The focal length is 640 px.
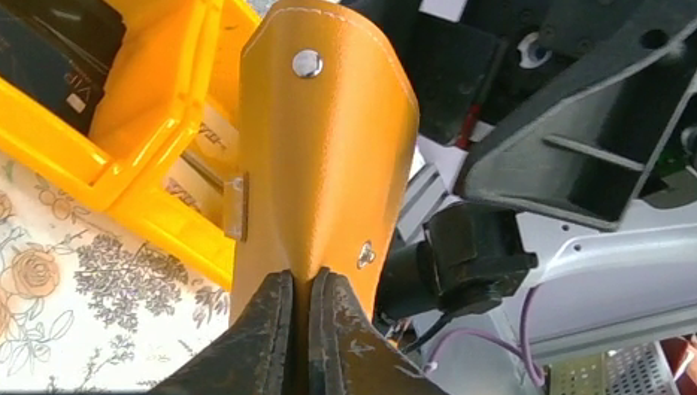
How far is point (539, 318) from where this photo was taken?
34.87 inches

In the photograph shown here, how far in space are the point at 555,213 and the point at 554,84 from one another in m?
0.045

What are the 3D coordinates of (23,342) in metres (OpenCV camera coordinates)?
(-0.160, 0.071, 0.306)

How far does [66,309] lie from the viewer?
1.093ft

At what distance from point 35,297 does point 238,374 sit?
0.281m

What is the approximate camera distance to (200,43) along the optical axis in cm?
38.3

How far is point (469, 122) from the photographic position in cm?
27.3

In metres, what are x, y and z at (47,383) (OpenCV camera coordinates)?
(-0.150, 0.093, 0.309)

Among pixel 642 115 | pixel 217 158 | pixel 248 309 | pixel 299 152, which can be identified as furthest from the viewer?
pixel 217 158

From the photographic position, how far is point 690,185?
1.155ft

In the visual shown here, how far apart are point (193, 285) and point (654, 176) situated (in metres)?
0.283

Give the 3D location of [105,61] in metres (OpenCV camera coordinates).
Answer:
(-0.160, -0.089, 0.415)

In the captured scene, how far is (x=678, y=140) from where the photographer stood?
0.331 m

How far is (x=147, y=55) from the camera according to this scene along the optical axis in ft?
1.296

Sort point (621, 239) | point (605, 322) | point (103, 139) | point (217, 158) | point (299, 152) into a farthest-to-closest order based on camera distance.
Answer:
point (605, 322) > point (621, 239) > point (217, 158) > point (103, 139) > point (299, 152)

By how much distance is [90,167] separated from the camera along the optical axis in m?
0.328

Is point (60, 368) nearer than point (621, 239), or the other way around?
point (60, 368)

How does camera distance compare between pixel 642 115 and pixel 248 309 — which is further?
pixel 642 115

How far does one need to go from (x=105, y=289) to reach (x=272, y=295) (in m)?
0.272

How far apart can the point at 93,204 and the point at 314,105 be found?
0.230m

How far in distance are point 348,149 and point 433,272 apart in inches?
16.34

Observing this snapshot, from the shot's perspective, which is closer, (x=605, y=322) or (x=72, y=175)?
(x=72, y=175)

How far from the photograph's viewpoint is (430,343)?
67.5 centimetres
